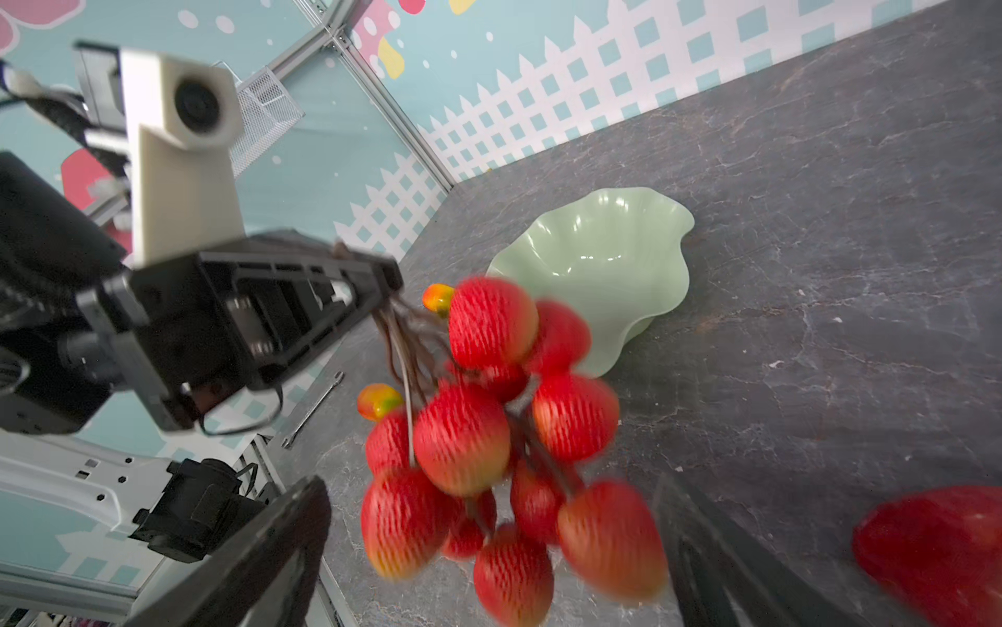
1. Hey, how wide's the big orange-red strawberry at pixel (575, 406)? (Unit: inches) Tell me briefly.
It measures about 1.4 in.
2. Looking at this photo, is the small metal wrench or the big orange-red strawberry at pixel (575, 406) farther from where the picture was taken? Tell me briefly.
Looks like the small metal wrench.
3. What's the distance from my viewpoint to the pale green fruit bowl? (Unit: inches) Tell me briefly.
I'd say 15.7 in.
